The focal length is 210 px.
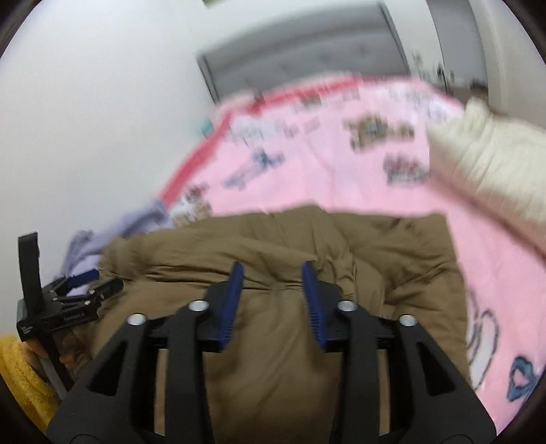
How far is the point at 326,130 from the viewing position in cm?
60.3

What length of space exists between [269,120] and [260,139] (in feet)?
0.807

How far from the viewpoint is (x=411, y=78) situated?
38.97 inches

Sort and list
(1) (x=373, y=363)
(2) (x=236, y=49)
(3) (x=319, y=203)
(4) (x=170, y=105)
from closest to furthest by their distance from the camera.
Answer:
(1) (x=373, y=363) → (3) (x=319, y=203) → (4) (x=170, y=105) → (2) (x=236, y=49)

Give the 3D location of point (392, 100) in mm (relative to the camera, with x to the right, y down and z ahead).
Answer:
(495, -470, 653)

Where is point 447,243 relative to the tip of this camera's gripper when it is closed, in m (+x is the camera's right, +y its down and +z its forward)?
(0.155, -0.011, 0.007)

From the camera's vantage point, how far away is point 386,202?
11.90 inches

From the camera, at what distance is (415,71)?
42.44 inches

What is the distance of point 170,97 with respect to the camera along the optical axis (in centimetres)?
102.2

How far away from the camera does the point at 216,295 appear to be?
0.277 ft

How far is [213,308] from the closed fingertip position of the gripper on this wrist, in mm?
58

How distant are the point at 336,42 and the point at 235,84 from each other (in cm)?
83.4

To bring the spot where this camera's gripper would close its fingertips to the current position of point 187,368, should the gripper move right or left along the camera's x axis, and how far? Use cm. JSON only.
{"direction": "left", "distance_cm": 2.6}

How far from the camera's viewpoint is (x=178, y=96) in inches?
42.85

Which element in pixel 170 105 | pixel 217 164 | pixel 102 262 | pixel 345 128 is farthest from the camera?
pixel 170 105

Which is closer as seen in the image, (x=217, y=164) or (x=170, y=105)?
(x=217, y=164)

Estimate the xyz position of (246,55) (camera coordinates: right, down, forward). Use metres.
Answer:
(-0.195, -1.201, 1.230)

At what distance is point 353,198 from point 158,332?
1.124 feet

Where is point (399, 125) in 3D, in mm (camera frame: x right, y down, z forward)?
(364, -255, 473)

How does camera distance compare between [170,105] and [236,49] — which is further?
[236,49]

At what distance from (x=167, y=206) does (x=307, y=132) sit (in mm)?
503

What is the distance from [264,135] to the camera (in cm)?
76.7

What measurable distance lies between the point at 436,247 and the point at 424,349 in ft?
0.411

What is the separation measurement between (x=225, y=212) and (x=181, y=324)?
15.26 inches

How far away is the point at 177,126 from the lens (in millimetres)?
1091

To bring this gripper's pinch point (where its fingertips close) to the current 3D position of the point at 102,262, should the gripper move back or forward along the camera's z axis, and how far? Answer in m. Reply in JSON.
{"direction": "forward", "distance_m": 0.113}

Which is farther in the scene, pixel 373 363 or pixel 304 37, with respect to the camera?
pixel 304 37
